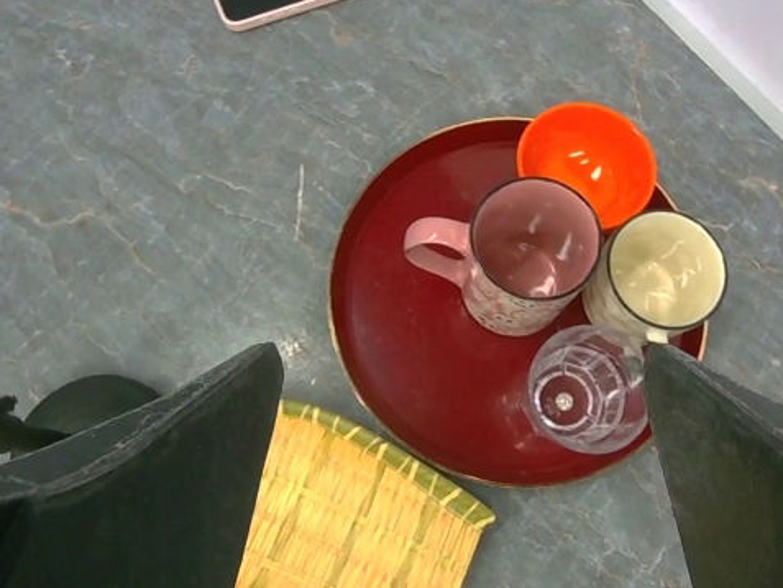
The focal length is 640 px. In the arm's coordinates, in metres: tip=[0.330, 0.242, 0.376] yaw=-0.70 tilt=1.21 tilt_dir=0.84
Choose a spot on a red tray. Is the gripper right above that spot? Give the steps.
Red tray: at (442, 380)
Spot straight below the gripper: (426, 455)
Error right in the image: about 0.012 m
Error up in the image: about 0.059 m
Image right, in the arm's axes = (cos(yaw), sin(yaw)) = (cos(-0.70), sin(-0.70)) = (0.765, -0.644)
Image up, in the arm's axes = (-sin(yaw), cos(yaw)) = (0.644, 0.765)
Move = error right * image right + error up * image up = 0.012 * (0.765, -0.644) + 0.059 * (0.644, 0.765) = (0.047, 0.037) m
Target = tip + move = (0.330, 0.242) + (0.047, 0.037) = (0.377, 0.279) m
Distance to move = sqrt(0.047^2 + 0.037^2) = 0.060 m
Lined up (within 0.02 m)? 0.060 >= 0.02, so no
